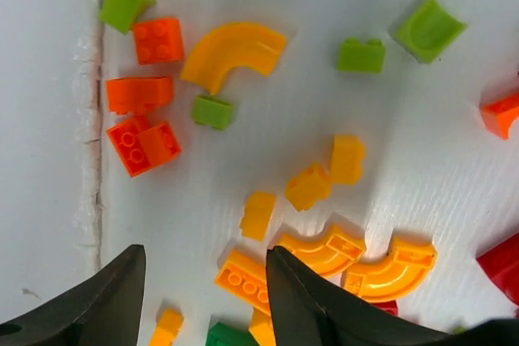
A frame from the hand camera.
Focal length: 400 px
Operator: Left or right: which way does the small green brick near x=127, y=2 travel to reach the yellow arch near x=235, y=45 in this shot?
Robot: right
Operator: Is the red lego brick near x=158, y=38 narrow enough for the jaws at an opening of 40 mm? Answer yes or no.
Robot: yes
